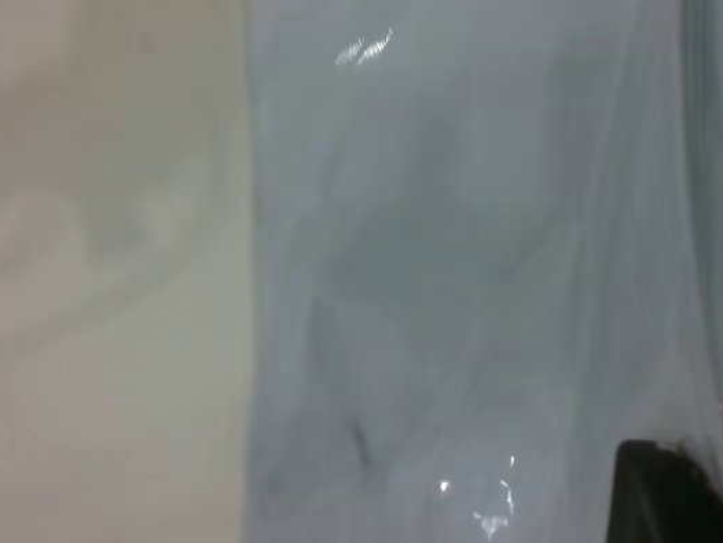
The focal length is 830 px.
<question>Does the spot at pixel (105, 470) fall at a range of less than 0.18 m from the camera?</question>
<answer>nope</answer>
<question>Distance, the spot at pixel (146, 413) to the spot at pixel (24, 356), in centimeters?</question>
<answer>7.0</answer>
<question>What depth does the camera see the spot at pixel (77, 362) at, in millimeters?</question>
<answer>334</answer>
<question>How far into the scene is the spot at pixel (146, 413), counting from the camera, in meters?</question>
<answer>0.313</answer>
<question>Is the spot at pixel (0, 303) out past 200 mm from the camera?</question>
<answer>yep</answer>
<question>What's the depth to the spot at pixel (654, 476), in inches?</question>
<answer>4.4</answer>
